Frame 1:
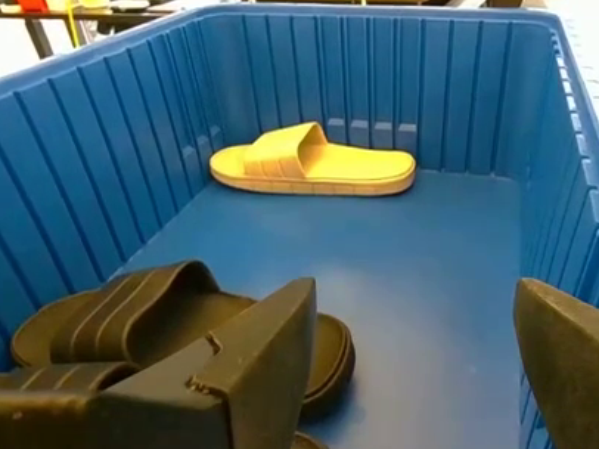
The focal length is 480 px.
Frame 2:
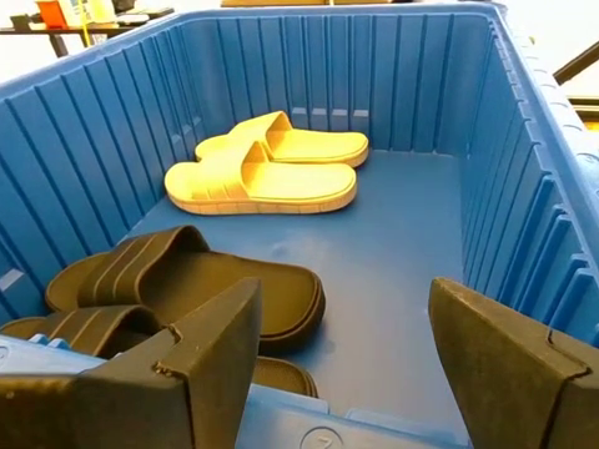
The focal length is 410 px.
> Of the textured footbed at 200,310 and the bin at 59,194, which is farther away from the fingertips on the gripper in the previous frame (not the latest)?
bin
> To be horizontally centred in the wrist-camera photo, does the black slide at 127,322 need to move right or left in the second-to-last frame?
right
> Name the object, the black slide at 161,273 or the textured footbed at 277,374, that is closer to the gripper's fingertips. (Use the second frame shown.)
textured footbed
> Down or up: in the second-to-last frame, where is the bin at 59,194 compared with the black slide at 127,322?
up
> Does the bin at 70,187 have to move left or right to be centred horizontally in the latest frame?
right
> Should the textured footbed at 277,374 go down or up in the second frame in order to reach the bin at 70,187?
up
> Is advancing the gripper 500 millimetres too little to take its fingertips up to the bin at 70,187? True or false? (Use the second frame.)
false
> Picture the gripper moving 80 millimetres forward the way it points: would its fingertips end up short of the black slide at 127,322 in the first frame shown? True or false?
true
